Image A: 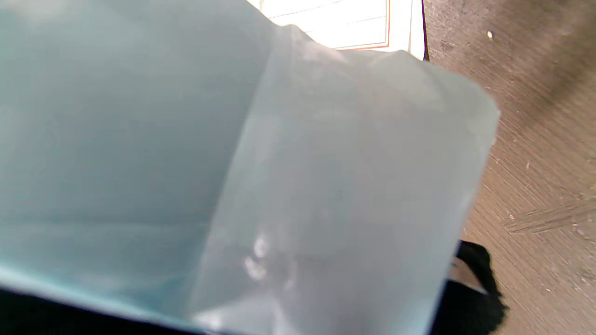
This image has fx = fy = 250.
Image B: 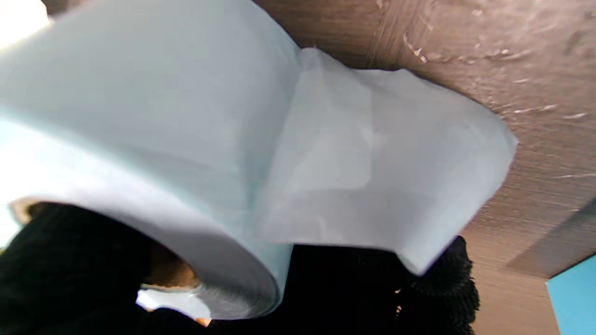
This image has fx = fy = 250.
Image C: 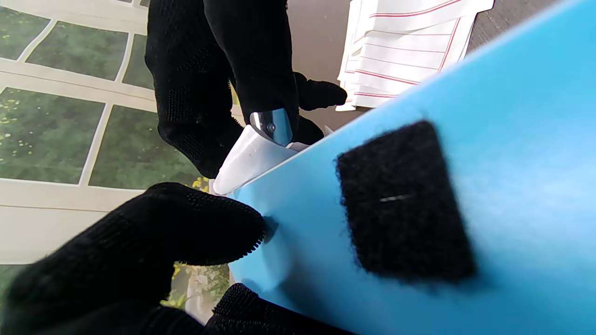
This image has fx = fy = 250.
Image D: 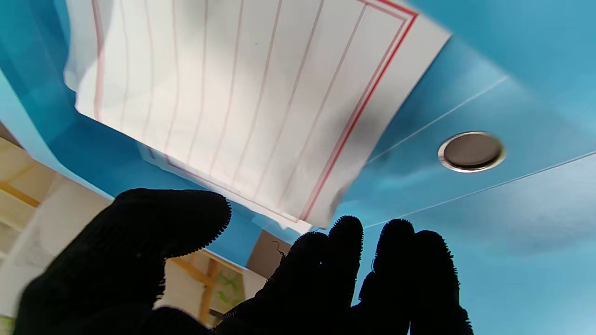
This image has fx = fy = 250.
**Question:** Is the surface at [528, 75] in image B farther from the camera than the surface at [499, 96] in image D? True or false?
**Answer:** false

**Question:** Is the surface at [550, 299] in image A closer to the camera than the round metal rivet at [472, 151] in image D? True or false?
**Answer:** false

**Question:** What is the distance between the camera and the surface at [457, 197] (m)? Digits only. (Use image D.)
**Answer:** 0.160

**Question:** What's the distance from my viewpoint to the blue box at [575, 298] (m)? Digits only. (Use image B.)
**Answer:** 0.116

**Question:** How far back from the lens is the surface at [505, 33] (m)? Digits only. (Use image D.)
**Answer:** 0.089

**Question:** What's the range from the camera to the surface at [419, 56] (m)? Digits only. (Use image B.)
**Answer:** 0.069

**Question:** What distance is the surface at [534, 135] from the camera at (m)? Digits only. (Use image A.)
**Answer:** 0.130

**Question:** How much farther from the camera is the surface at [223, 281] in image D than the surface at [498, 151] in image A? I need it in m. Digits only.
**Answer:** 0.332

